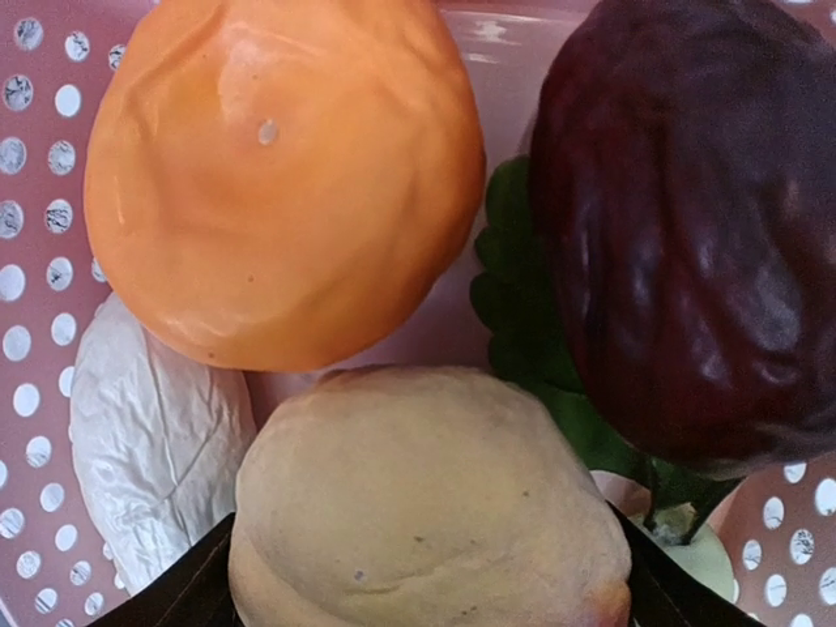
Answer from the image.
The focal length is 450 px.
Taking the yellow fruit at pixel [431, 510] as reference, the whitish vegetable appears on the left side in the photo.
The way the dark purple ball at pixel [692, 222] must go, vertically in the frame, to land at the whitish vegetable is down.
In this photo, the way the orange ball at pixel [281, 170] must go, left or right, to reach the yellow fruit at pixel [431, 510] is right.
